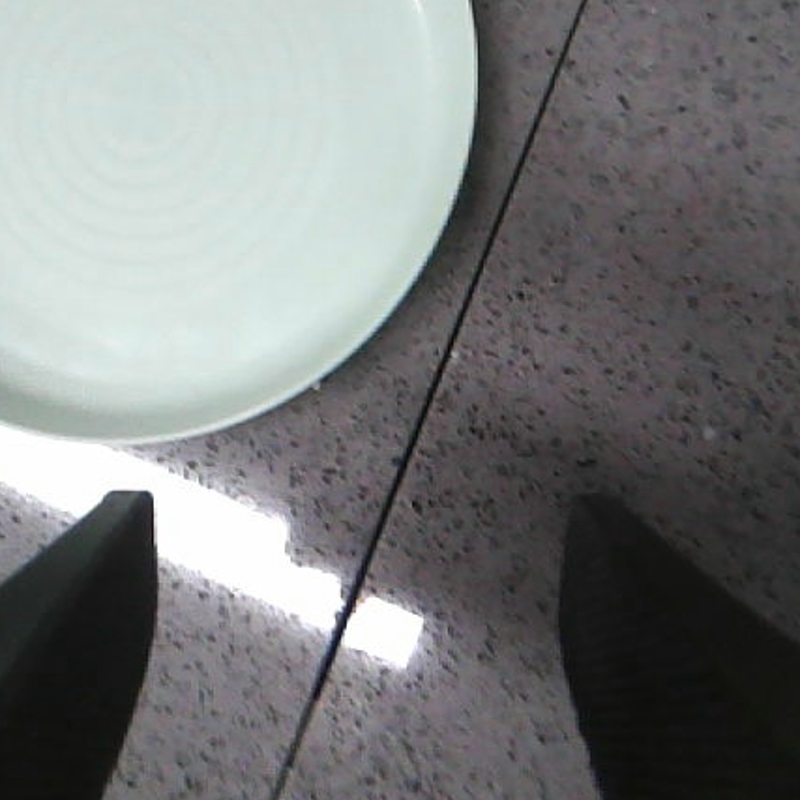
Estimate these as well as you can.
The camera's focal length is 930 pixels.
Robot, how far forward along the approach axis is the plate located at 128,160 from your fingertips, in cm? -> 15.9 cm
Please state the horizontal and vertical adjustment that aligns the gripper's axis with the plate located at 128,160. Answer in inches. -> 2.5 in to the left; 0.9 in up
